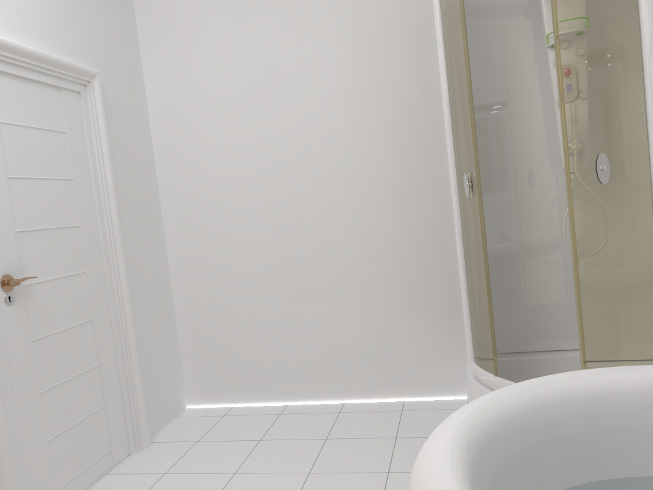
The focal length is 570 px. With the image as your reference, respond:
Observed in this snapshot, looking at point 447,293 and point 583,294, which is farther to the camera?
point 447,293

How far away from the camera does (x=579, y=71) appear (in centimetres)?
194

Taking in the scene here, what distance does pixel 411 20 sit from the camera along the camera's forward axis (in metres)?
2.90

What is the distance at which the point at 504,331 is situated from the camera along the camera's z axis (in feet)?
9.56

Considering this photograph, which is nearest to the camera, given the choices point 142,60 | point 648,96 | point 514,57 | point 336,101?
point 648,96

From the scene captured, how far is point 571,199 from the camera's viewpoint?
200 centimetres

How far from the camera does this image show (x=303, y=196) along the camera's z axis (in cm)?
310

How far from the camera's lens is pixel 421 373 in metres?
3.05

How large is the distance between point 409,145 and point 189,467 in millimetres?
1895

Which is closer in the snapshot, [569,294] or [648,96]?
[648,96]

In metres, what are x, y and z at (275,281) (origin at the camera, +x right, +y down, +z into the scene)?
(-0.29, 0.20, 3.18)

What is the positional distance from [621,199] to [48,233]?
7.25 feet

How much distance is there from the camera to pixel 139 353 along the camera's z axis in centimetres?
293

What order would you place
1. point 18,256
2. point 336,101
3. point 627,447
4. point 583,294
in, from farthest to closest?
point 336,101 → point 18,256 → point 583,294 → point 627,447

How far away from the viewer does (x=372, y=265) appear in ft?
10.0

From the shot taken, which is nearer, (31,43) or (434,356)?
(31,43)

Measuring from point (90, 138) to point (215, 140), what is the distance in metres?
0.71

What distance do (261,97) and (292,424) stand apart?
5.76 ft

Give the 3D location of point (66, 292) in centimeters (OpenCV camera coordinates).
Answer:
(-112, 20, 243)

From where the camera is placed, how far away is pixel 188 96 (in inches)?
126

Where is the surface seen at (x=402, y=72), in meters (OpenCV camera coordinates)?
(0.39, -0.89, 2.93)

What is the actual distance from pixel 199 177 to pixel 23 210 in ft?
3.70

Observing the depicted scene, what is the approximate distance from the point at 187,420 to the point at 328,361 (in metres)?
0.85
